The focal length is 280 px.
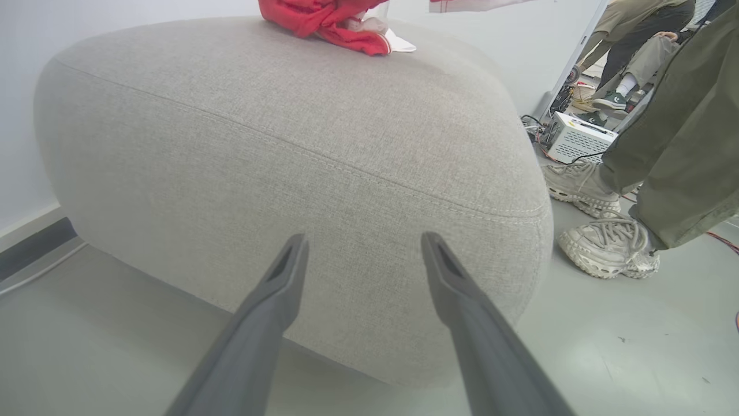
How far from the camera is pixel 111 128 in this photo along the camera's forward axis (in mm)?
240

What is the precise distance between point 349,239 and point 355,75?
182 mm

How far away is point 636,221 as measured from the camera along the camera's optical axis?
0.68m

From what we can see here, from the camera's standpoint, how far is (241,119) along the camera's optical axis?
228 millimetres

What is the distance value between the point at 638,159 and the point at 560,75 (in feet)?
2.79

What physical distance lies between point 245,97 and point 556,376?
62.5 centimetres

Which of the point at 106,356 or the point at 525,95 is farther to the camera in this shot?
the point at 525,95

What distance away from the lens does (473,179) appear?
225mm

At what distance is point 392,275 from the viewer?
0.745 feet

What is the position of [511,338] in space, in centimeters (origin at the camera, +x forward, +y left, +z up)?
(6.6, -3.3, -2.8)

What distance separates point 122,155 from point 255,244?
0.484 ft

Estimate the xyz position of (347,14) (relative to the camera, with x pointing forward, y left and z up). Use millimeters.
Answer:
(323, 28, 242)

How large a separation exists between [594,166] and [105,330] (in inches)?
49.20

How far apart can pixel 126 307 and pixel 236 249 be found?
1.068 ft

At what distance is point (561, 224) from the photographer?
2.838 feet

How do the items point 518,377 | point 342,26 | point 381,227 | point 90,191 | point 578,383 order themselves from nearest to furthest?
1. point 518,377
2. point 381,227
3. point 90,191
4. point 342,26
5. point 578,383

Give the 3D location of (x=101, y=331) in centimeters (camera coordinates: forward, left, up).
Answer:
(39.0, 39.6, -16.2)

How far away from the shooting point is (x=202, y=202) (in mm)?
245

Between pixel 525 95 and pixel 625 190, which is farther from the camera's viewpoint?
pixel 525 95

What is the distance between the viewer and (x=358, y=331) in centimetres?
27.1

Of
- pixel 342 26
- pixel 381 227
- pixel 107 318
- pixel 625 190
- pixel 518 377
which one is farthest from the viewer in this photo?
pixel 625 190

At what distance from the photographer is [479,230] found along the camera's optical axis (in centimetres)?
21.4

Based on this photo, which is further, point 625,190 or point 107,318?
point 625,190
